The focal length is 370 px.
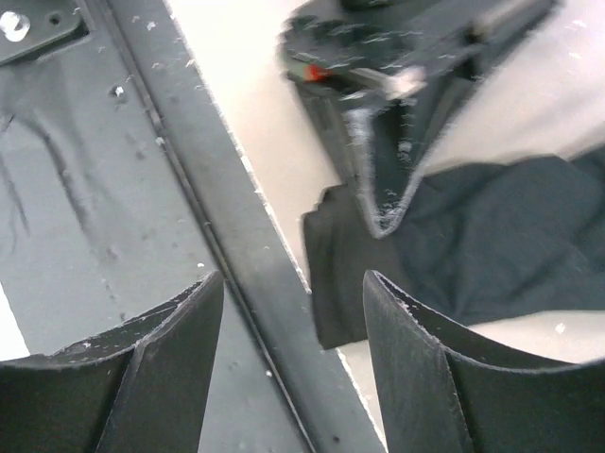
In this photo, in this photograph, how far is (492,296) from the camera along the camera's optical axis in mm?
206

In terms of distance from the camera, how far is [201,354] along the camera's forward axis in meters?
0.114

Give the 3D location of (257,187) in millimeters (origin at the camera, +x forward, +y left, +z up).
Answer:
(220, 27, 25)

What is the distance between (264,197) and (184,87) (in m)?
0.093

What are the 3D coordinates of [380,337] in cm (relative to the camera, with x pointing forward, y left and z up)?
(12.0, -2.5, -3.5)

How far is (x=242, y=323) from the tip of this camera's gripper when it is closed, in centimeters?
7.9

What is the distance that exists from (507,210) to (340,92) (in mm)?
138

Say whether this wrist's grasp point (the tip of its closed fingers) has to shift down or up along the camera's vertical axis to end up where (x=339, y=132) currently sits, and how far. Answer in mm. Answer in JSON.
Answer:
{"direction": "up", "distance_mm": 59}

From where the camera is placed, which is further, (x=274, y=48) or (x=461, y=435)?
(x=274, y=48)

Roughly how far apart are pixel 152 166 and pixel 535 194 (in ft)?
0.734

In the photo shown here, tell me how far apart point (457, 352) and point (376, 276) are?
6.6cm

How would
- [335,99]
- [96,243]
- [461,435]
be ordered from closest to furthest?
[461,435] < [335,99] < [96,243]

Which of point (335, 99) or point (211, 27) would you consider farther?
point (211, 27)

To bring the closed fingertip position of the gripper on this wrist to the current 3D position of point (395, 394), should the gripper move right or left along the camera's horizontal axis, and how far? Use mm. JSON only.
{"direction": "right", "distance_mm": 30}

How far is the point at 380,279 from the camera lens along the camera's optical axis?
134 millimetres

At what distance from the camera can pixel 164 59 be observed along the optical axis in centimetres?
23.9

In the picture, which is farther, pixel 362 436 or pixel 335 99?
pixel 362 436

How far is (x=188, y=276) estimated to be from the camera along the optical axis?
21.2 centimetres

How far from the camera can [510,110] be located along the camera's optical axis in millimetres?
226

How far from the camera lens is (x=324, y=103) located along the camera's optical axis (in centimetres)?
14.7

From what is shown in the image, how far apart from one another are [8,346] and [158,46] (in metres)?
0.200

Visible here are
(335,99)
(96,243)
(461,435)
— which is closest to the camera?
(461,435)

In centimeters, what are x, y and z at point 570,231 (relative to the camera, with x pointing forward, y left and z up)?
(20.9, -15.3, -0.1)

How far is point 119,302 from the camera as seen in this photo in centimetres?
20.7

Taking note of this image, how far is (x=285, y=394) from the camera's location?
8.61 inches

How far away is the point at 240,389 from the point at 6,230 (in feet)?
0.529

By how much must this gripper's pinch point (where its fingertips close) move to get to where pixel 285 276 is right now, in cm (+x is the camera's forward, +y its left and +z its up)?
(7.2, 0.6, -0.8)
